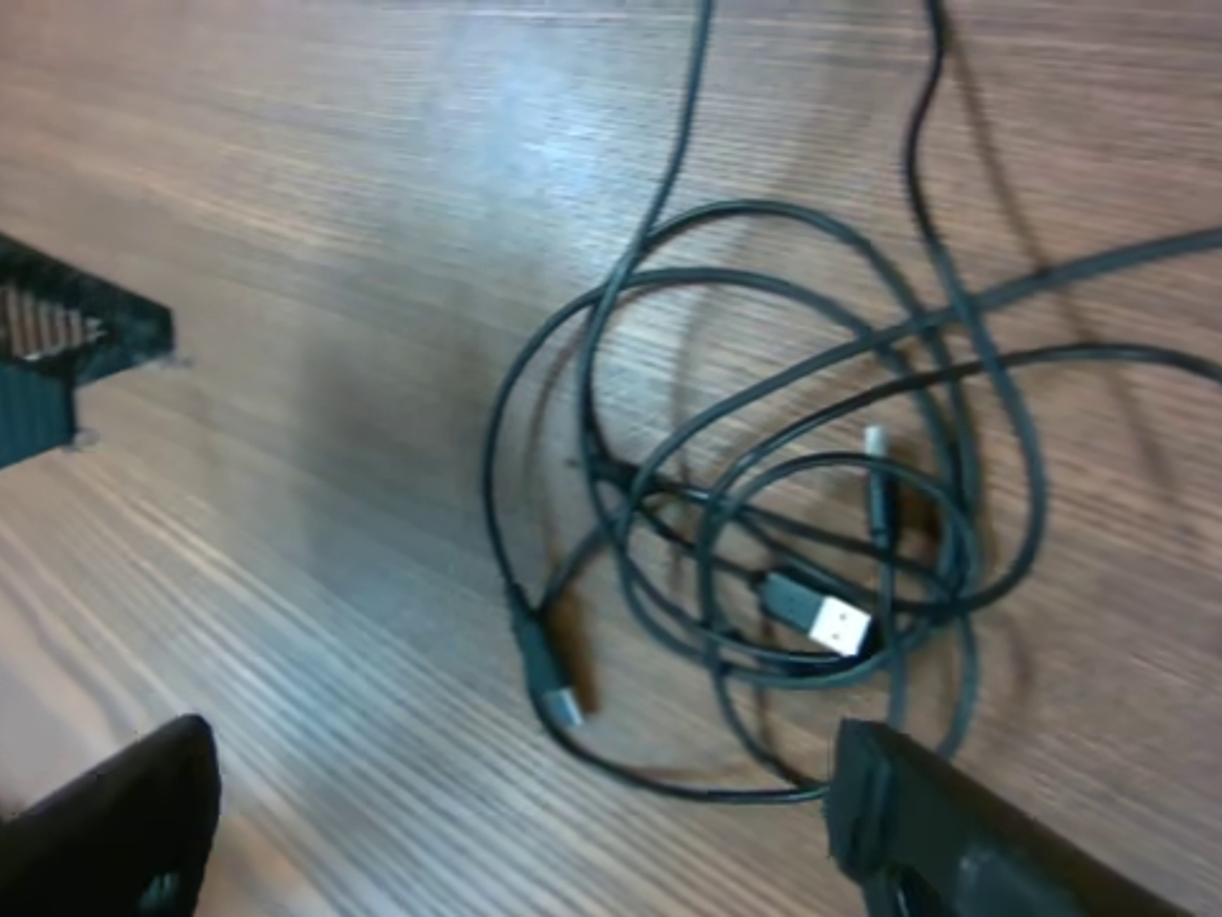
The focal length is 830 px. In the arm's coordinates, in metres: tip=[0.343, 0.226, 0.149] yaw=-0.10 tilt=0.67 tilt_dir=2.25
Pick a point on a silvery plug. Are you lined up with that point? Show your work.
Silvery plug: at (841, 620)
Where the gripper would land if lowered straight down: (809, 599)
Offset right in the image ≈ 0.008 m
Offset up in the image ≈ -0.004 m
Image right, in the arm's axes = (cos(yaw), sin(yaw)) = (cos(-0.10), sin(-0.10)) = (0.995, -0.100)
Image up, in the arm's axes = (-sin(yaw), cos(yaw)) = (0.100, 0.995)
Move = offset right × image right + offset up × image up = 0.008 × (0.995, -0.100) + (-0.004) × (0.100, 0.995) = (0.008, -0.005) m
Target = tip + move = (0.343, 0.226) + (0.008, -0.005) = (0.351, 0.221) m
Length of the move = √(0.008² + (-0.005)²) = 0.009 m
Lined up (within 0.02 m)? 0.009 < 0.02, so yes
